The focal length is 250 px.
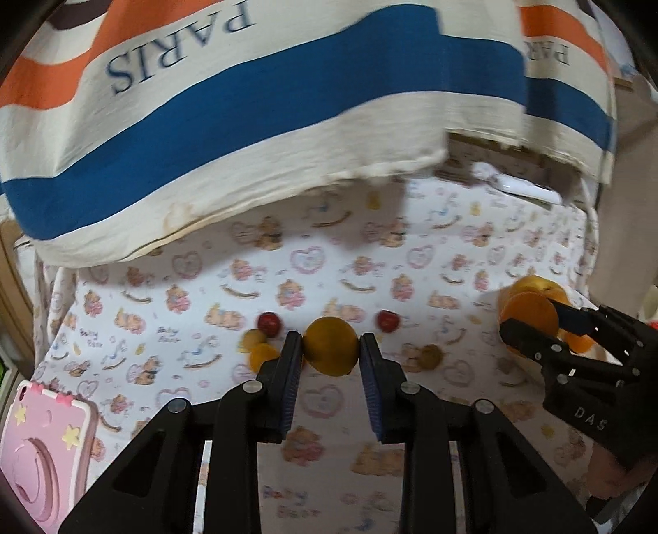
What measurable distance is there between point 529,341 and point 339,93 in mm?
194

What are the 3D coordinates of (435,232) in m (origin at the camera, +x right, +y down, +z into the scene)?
(0.125, -0.048, 0.270)

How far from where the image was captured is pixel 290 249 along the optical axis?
257 millimetres

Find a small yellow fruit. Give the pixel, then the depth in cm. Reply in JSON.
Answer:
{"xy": [330, 345], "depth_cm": 10.7}

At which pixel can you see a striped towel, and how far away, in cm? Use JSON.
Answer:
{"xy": [247, 102], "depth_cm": 13.6}

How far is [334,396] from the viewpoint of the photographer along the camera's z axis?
19.3cm

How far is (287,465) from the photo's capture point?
13.8 cm

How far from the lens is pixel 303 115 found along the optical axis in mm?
143

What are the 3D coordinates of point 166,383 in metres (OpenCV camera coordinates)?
(-0.150, 0.102, 0.185)

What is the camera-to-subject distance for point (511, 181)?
255 millimetres

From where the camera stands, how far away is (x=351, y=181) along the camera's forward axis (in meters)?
0.152

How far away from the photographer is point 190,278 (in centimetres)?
24.8

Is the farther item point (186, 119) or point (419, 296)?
point (419, 296)

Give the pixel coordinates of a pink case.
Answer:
(45, 448)

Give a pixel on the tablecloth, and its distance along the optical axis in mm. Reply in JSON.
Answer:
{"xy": [205, 296], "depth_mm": 258}

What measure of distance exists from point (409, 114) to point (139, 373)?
0.311 m

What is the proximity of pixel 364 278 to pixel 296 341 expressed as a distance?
190 millimetres

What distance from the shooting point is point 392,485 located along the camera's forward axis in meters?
0.124

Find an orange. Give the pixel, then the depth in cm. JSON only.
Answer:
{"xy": [531, 314], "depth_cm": 19.0}

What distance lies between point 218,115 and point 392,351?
0.251 m

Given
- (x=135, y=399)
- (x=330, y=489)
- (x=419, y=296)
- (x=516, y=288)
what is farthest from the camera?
(x=419, y=296)

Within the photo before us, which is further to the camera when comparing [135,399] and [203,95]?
[135,399]
